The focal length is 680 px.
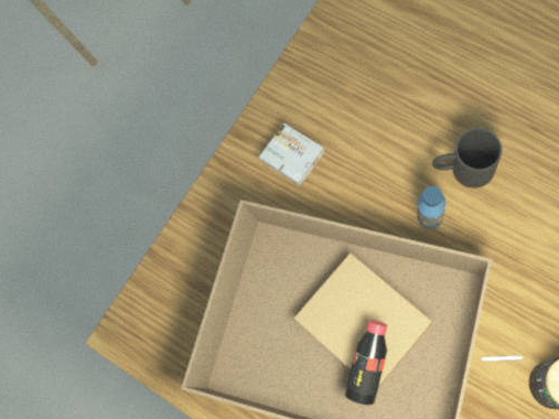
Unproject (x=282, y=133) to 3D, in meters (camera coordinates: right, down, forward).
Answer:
(0.006, -0.135, 1.206)

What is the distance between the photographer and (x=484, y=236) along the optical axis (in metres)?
1.119

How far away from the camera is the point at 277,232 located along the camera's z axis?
1.185 metres

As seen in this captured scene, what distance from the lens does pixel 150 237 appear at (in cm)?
214.1

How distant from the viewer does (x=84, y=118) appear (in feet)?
7.540

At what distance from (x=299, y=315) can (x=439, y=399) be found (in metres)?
0.257

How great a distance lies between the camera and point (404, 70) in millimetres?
1226

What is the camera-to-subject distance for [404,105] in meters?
1.208

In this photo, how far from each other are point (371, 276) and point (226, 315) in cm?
25.1

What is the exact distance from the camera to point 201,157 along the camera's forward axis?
2183mm

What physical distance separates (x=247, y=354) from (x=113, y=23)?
161.2 cm

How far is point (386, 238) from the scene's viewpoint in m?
1.037

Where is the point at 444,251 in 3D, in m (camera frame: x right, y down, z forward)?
(0.249, 0.064, 1.010)

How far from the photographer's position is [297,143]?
1.196 meters

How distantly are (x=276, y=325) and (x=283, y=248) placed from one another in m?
0.131

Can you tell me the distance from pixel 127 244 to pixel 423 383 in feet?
4.246

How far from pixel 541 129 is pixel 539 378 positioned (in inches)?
17.24

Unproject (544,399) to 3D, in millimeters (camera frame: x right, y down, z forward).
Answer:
(381, 274, 961)
